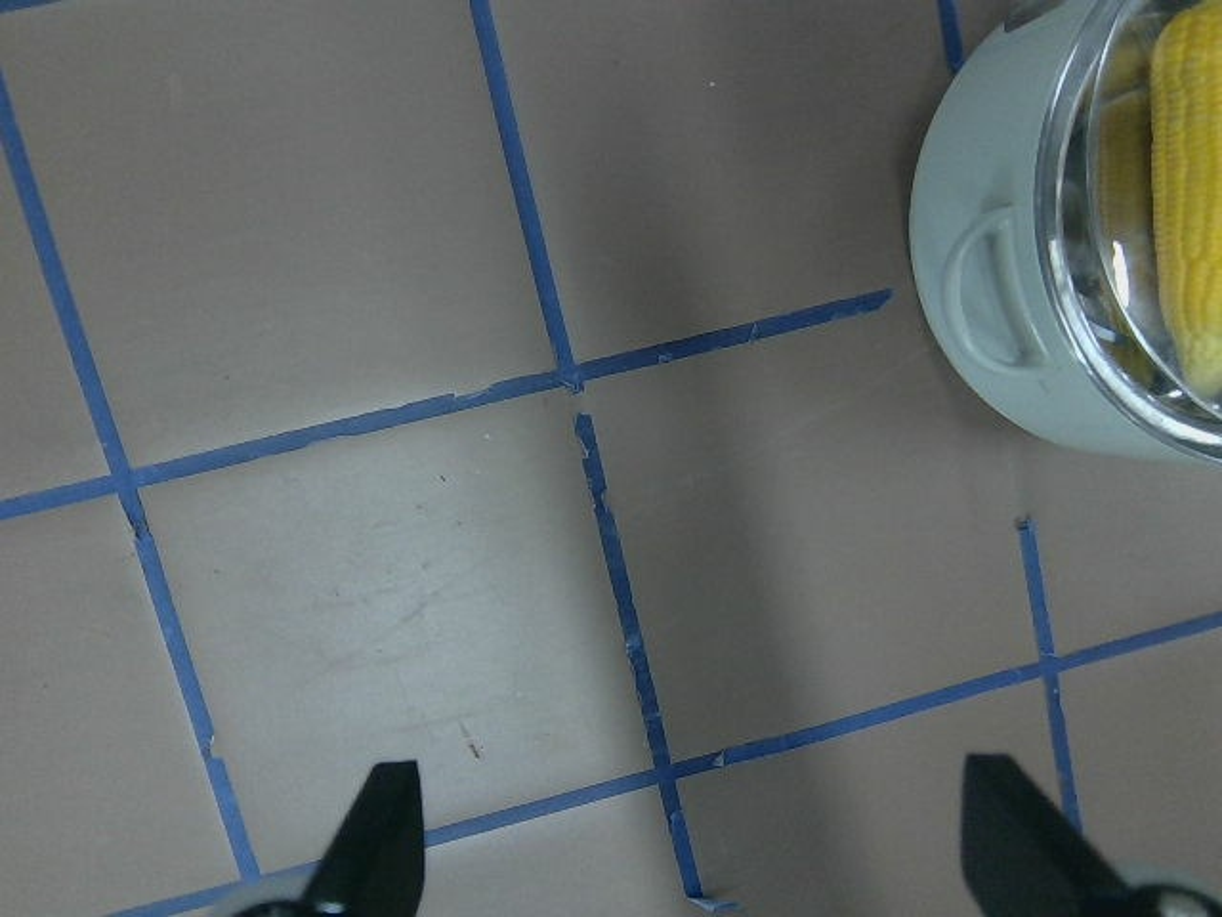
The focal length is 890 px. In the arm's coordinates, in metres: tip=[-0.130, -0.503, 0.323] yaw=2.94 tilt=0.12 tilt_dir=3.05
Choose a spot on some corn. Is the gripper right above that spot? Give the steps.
Corn: pixel (1186, 67)
Where the gripper would land: (574, 507)
Offset right in the picture ≈ 0.281 m
Offset up in the picture ≈ 0.208 m
Picture right, in the arm's axes = (cos(yaw), sin(yaw)) = (cos(2.94), sin(2.94)) = (-0.980, 0.200)
Picture up, in the arm's axes = (-sin(yaw), cos(yaw)) = (-0.200, -0.980)
Move = offset right × picture right + offset up × picture up = 0.281 × (-0.980, 0.200) + 0.208 × (-0.200, -0.980) = (-0.317, -0.148) m
Target = tip + move = (-0.130, -0.503) + (-0.317, -0.148) = (-0.447, -0.651) m
Length of the move = √((-0.317)² + (-0.148)²) = 0.350 m
Lined up (within 0.02 m)? 0.350 ≥ 0.02, so no
